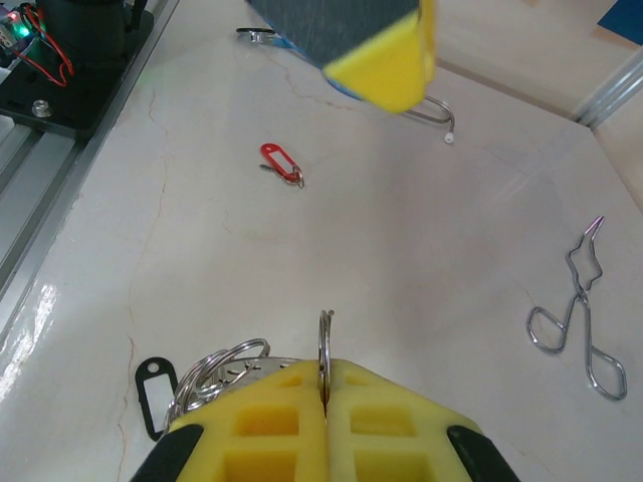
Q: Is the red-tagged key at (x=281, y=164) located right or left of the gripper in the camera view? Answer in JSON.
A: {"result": "left"}
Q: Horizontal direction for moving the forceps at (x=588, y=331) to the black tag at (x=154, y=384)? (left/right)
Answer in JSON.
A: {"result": "left"}
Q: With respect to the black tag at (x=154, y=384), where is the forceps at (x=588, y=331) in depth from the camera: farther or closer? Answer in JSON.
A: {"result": "farther"}
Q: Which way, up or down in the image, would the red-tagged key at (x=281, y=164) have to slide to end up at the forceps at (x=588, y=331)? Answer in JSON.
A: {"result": "down"}
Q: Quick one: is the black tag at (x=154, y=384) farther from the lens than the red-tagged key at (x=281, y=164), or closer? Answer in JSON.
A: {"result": "closer"}
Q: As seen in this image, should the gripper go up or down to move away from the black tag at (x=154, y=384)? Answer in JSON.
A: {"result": "up"}
